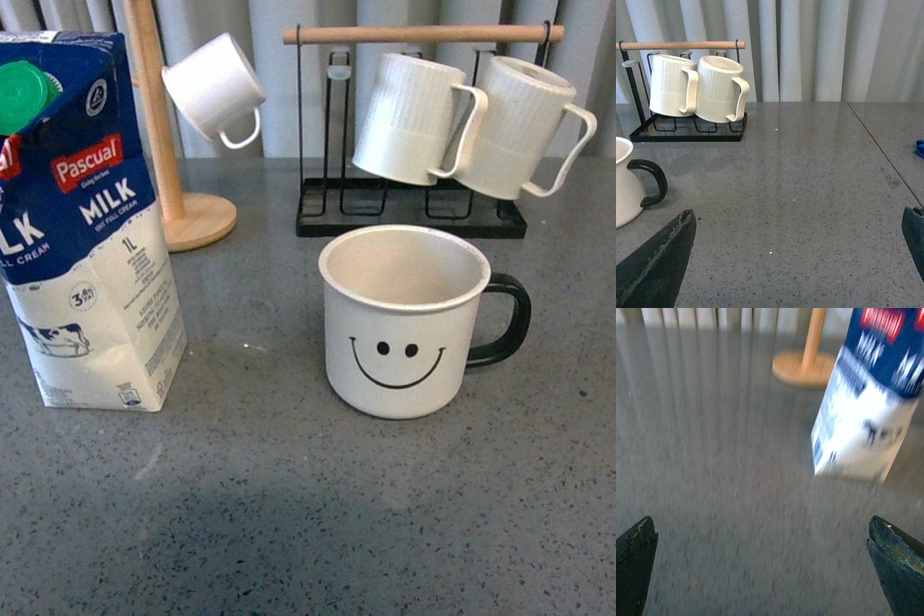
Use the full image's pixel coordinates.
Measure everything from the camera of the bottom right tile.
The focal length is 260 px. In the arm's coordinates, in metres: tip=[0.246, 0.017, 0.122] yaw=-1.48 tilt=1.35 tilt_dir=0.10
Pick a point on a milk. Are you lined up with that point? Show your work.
Milk: at (876, 398)
Where the gripper would land if lowered straight down: (743, 612)
Offset right in the picture ≈ 0.098 m
Offset up in the picture ≈ 0.120 m
Picture right, in the arm's axes = (cos(yaw), sin(yaw)) = (cos(-1.48), sin(-1.48)) = (0.091, -0.996)
Picture up, in the arm's axes = (-sin(yaw), cos(yaw)) = (0.996, 0.091)
Move = offset right * picture right + offset up * picture up = 0.098 * (0.091, -0.996) + 0.120 * (0.996, 0.091) = (0.128, -0.087) m
New position = tip + move = (0.246, 0.017) + (0.128, -0.087) = (0.374, -0.070) m
Length of the move = sqrt(0.128^2 + (-0.087)^2) = 0.155 m
Lined up (within 0.02 m)? 0.155 >= 0.02, so no
